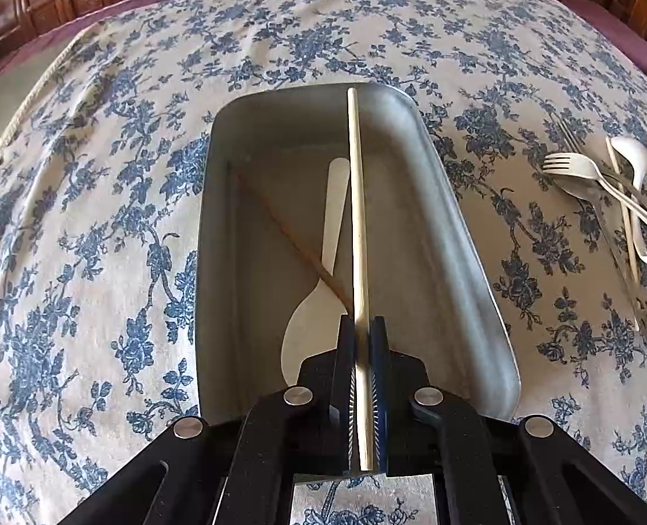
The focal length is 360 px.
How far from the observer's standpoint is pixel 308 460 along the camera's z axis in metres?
0.071

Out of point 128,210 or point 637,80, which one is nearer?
point 128,210

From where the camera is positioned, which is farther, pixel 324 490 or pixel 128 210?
pixel 128 210

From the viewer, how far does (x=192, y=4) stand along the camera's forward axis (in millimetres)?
429

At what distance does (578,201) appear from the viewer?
0.722 feet

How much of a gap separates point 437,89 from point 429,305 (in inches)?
8.30

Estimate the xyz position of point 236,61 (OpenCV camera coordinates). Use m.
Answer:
(-0.096, -0.204, 0.317)

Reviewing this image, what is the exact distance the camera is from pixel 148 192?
238 millimetres

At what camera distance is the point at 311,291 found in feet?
0.644

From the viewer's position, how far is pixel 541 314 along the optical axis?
0.598ft

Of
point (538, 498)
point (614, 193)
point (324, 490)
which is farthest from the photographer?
point (614, 193)

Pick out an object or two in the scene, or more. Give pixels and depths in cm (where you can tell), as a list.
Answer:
- pale chopstick (357, 191)
- metal tray (455, 214): 15.5 cm
- white spoon (321, 285): 19.3 cm

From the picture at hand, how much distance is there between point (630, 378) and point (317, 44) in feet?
1.361

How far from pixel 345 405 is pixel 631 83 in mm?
581

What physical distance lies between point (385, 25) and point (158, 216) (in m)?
0.339

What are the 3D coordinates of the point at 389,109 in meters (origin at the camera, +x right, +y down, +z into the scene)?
(0.041, -0.099, 0.212)

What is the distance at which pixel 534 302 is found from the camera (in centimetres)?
18.6

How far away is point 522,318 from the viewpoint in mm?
182
